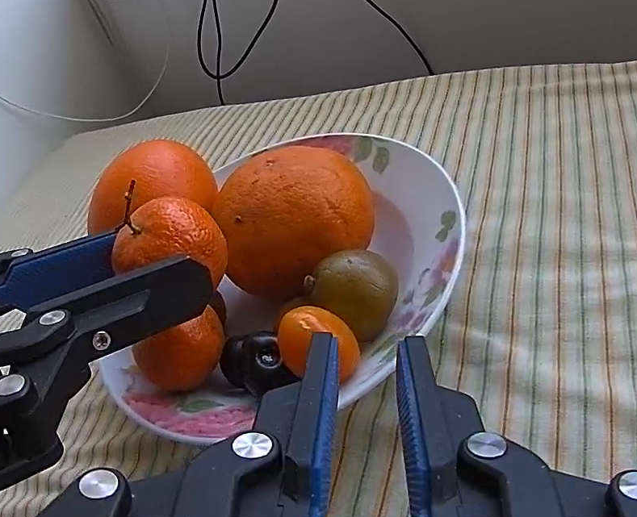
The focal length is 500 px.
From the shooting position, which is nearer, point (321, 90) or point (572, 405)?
point (572, 405)

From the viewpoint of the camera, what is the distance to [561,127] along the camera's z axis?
0.827ft

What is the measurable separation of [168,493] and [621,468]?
5.36 inches

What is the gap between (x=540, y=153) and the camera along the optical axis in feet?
0.799

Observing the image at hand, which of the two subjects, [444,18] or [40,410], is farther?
[444,18]

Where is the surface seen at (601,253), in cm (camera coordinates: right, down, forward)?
(12.1, -0.1, 18.9)

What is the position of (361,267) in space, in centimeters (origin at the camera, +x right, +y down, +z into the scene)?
(1.5, 0.3, 17.5)

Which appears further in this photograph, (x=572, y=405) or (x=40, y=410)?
(x=572, y=405)

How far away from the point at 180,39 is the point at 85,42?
155 mm

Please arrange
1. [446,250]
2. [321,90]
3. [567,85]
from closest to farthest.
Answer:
[446,250], [567,85], [321,90]

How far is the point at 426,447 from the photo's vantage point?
0.261ft

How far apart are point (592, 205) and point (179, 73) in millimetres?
523

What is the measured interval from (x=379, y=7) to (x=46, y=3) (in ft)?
1.401

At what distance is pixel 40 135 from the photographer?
535 millimetres

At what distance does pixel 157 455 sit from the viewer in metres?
0.197

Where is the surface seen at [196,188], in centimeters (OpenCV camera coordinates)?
(-5.6, -3.1, 22.0)

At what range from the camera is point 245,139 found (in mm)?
367

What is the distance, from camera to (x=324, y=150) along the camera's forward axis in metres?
0.209

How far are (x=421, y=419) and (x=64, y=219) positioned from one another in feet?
1.311

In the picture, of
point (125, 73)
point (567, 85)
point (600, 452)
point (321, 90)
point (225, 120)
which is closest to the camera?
point (600, 452)

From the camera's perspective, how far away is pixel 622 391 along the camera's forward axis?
0.474 ft

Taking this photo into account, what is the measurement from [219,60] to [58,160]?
0.724 feet

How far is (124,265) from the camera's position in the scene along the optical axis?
0.470ft
